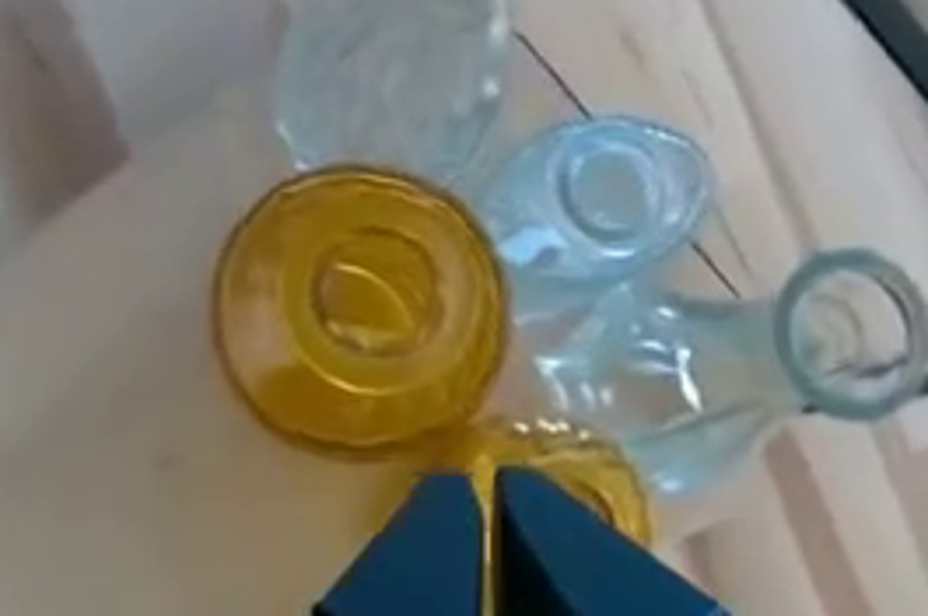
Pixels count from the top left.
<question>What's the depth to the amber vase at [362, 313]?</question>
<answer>25.7 cm</answer>
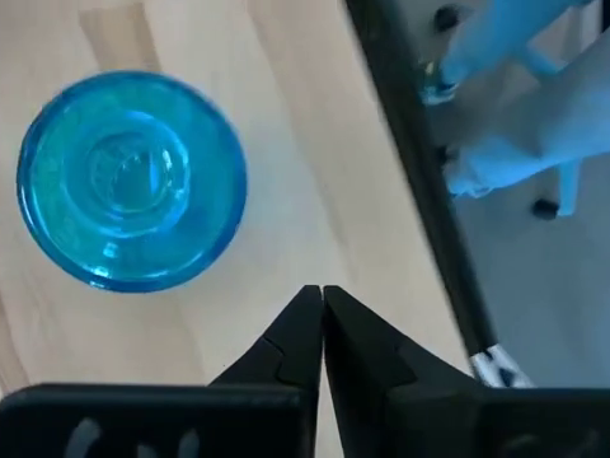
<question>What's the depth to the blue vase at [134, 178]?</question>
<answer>12.7 cm</answer>
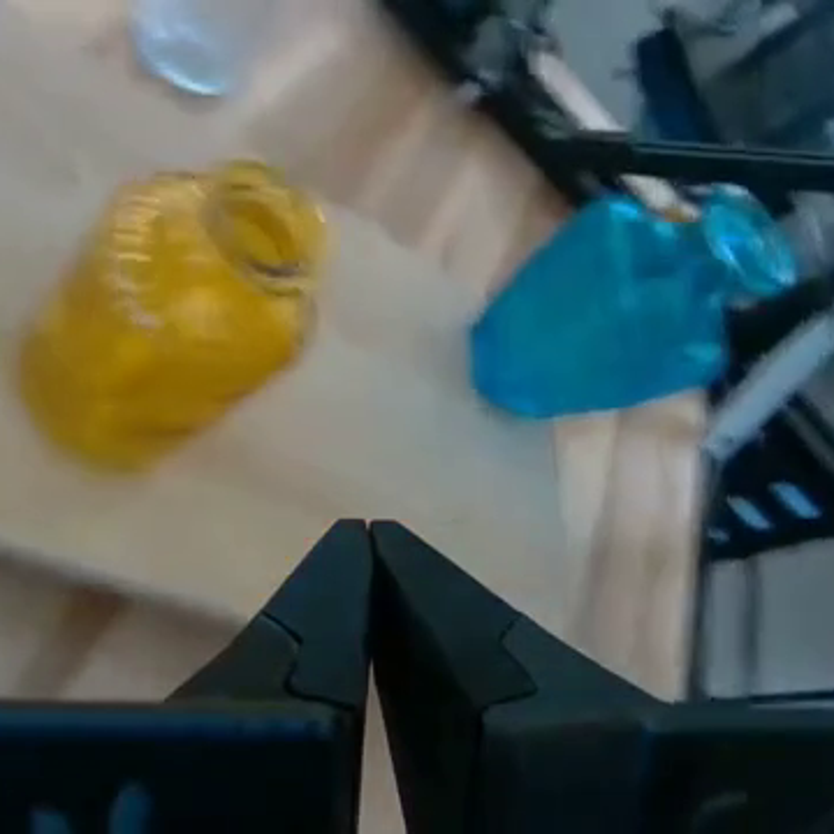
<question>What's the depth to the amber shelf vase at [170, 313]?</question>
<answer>17.2 cm</answer>
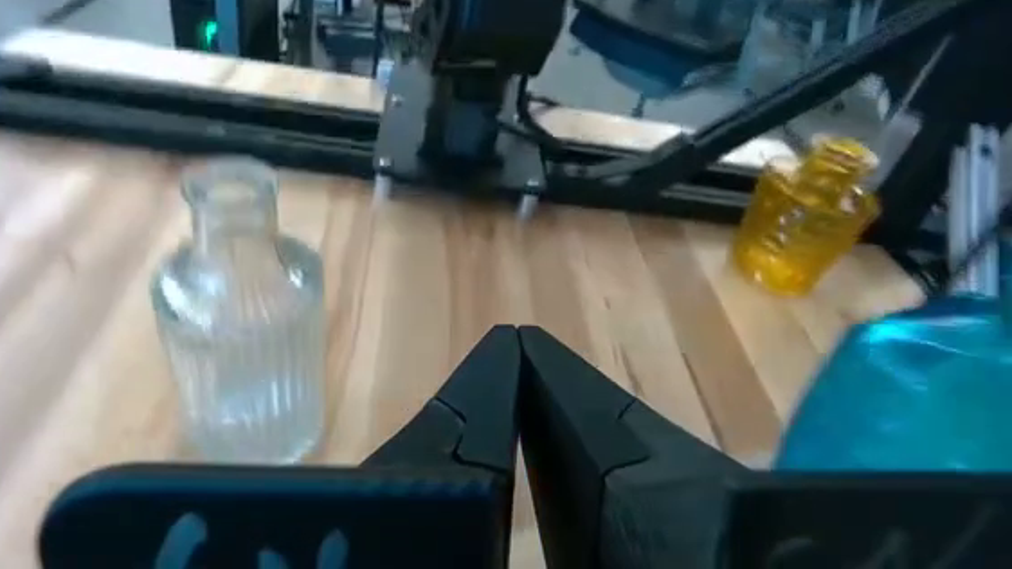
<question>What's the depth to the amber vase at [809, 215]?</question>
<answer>37.0 cm</answer>
